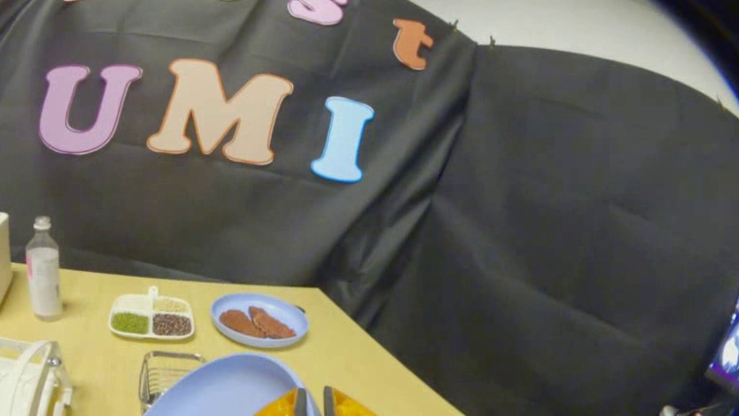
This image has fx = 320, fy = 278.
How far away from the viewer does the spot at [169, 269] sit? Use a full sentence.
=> The spot at [169, 269] sits 77.5 centimeters from the camera.
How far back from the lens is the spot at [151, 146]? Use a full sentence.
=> The depth of the spot at [151, 146] is 72.0 centimeters.
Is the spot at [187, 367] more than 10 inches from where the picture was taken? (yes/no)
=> yes
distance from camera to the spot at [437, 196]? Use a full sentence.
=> The spot at [437, 196] lies at roughly 128.1 centimeters from the camera.
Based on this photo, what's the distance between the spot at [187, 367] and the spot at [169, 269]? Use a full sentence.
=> The real-world distance between the spot at [187, 367] and the spot at [169, 269] is approximately 52.1 centimeters.
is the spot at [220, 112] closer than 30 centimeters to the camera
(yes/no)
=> no
